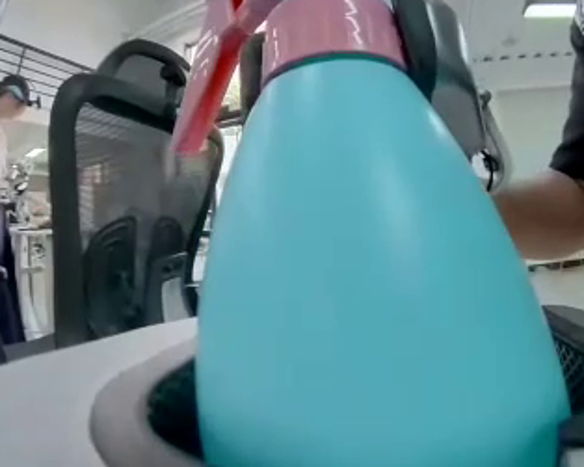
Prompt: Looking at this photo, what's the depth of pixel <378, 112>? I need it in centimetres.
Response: 5.5cm.

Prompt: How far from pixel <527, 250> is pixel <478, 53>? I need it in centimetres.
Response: Close to 357.5cm.

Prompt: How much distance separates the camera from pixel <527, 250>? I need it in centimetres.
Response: 23.6cm or so.

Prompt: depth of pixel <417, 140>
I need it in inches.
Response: About 2.1in from the camera.

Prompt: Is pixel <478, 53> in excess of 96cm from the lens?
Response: yes

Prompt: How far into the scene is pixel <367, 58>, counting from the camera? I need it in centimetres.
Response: Somewhere near 6.2cm.

